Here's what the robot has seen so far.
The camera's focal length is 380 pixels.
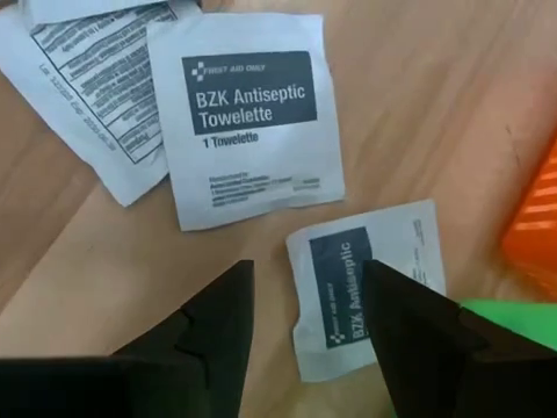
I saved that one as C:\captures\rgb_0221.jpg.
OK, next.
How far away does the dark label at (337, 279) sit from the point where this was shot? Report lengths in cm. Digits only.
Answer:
12.0
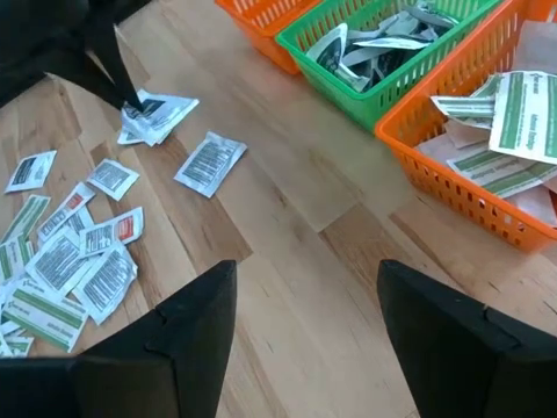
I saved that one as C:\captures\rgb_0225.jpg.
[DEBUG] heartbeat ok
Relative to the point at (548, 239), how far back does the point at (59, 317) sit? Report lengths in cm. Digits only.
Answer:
12.3
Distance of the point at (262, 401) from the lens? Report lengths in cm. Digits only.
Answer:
21.9
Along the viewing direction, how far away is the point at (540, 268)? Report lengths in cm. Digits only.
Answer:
20.5
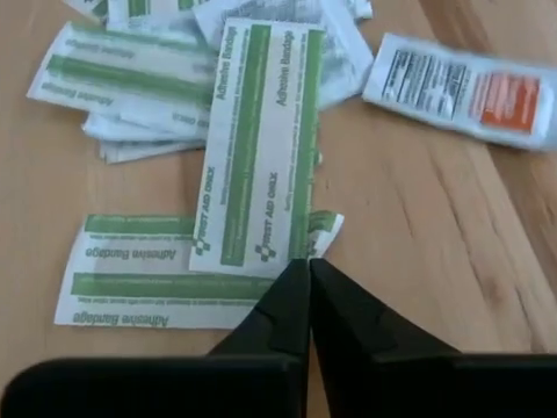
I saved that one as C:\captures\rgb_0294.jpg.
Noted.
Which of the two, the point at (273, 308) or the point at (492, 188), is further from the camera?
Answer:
point at (492, 188)
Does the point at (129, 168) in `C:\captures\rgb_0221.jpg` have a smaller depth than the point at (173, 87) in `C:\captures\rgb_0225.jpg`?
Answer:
Yep.
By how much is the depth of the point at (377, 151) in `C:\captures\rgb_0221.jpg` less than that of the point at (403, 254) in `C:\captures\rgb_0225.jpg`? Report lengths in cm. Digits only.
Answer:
11.1
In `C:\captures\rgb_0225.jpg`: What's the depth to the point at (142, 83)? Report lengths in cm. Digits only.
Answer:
43.5
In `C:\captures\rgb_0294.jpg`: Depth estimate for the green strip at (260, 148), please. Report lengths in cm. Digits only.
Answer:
10.7
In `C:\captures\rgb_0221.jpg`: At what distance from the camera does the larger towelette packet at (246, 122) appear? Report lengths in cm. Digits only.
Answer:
10.9
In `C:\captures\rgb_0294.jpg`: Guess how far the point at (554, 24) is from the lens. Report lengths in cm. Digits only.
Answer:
11.2
